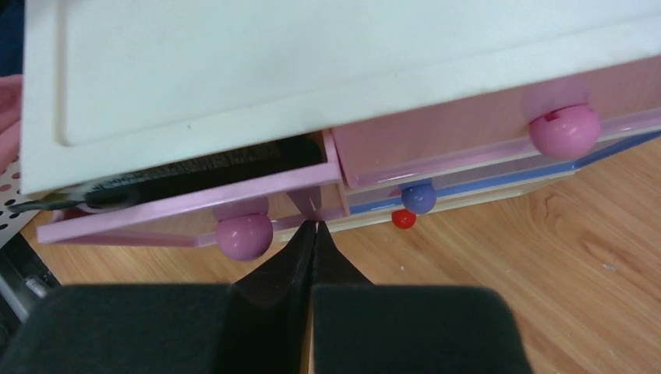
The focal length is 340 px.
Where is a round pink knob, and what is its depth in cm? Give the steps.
Pixel: (565, 132)
Endpoints: (560, 109), (572, 158)
Span in the image = sqrt((572 - 560)**2 + (158 - 109)**2) = 50 px
True span ~ 1.6 cm
Distance from the camera = focal length * true span / span in the image = 340 * 1.6 / 50 = 10.9 cm
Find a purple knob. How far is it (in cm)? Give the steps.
Pixel: (418, 195)
Endpoints: (403, 202), (436, 197)
Span in the image = sqrt((436 - 403)**2 + (202 - 197)**2) = 33 px
True span ~ 1.8 cm
Distance from the camera = focal length * true span / span in the image = 340 * 1.8 / 33 = 18.5 cm
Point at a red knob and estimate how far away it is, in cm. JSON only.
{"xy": [402, 222], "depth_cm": 25.8}
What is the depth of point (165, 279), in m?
0.316
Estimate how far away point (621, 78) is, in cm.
9.1
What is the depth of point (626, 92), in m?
0.102
